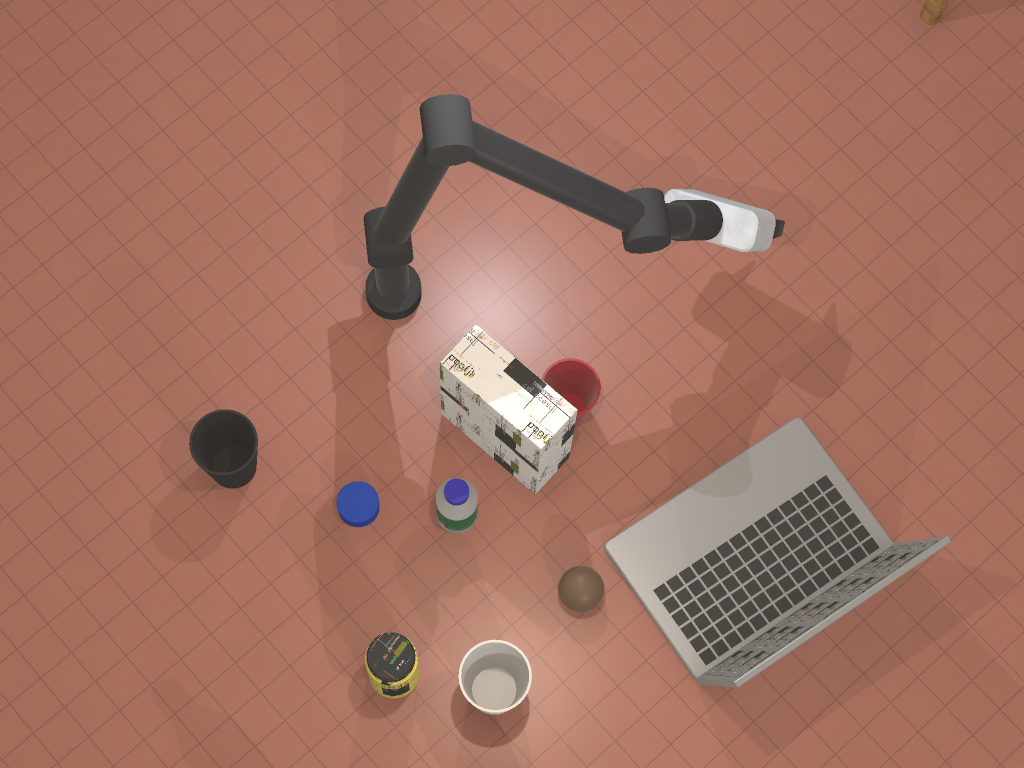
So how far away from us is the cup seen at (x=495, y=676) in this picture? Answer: about 8.0 ft
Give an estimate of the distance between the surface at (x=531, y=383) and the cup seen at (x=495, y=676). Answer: about 1.2 ft
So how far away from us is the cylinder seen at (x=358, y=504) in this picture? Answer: about 8.1 ft
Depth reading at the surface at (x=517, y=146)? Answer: about 7.1 ft
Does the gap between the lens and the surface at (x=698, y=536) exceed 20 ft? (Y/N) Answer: N
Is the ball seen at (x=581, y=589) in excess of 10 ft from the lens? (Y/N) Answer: N
